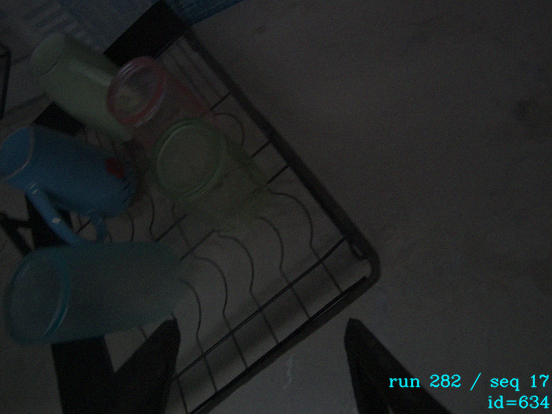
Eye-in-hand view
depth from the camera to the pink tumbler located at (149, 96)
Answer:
That's 208 mm.
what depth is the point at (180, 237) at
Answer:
Roughly 281 mm.
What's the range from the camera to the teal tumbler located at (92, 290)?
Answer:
The teal tumbler located at (92, 290) sits about 157 mm away.
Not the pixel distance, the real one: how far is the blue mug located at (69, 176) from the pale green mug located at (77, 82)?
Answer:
I'd say 102 mm.
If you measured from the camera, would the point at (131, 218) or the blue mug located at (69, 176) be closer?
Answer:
The blue mug located at (69, 176) is closer to the camera.
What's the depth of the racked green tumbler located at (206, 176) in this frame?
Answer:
Close to 171 mm.
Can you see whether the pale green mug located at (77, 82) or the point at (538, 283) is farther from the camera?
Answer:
I'd go with the pale green mug located at (77, 82).
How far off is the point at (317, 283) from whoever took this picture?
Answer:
Its depth is about 237 mm.
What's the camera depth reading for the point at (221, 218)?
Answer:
206 mm, roughly.
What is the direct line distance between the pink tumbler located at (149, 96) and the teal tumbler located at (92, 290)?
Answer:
Somewhere around 159 mm.
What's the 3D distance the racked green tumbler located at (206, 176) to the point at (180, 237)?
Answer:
The distance is about 140 mm.
